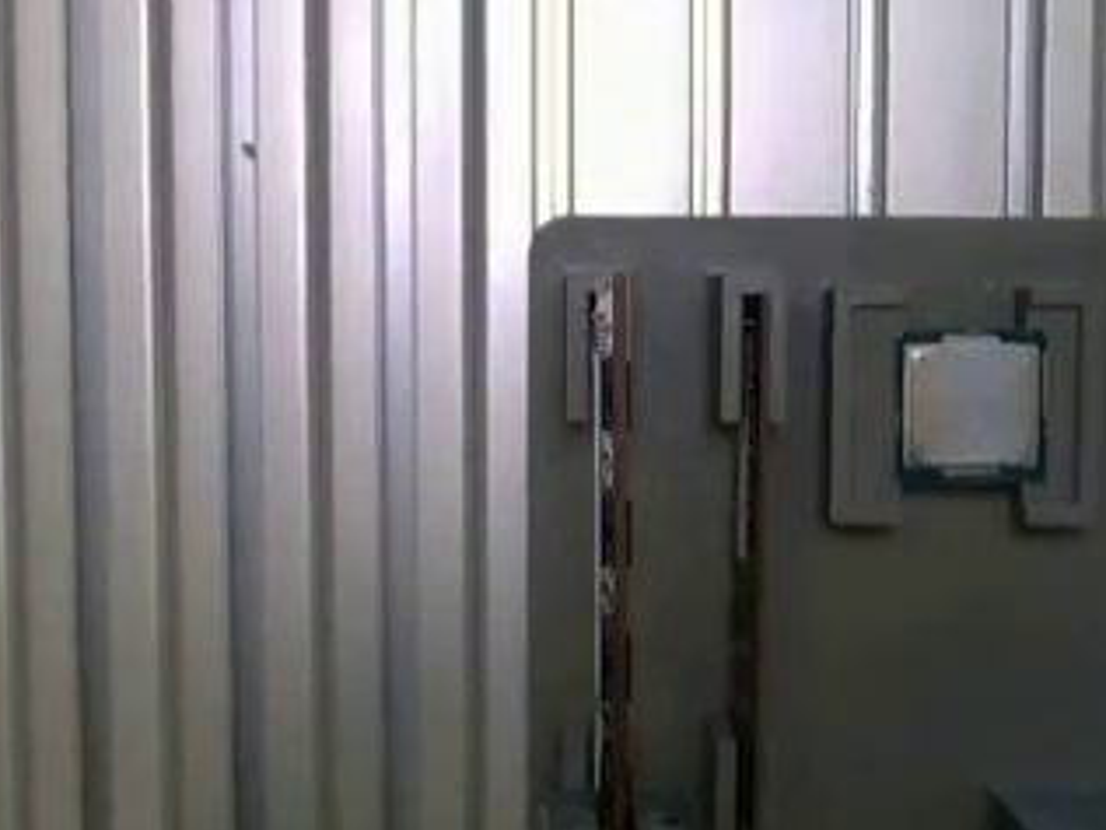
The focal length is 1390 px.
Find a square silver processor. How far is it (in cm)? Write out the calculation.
Pixel: (974, 390)
Edge pixels: (969, 482), (975, 335)
Size in the image = √((975 − 969)² + (482 − 335)²) = 147 px
True size ≈ 3.5 cm
Distance = focal length × true size / size in the image = 1390 × 3.5 / 147 = 33.1 cm
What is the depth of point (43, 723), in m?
0.36
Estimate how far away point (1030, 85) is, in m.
0.34
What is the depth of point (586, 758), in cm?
34.9
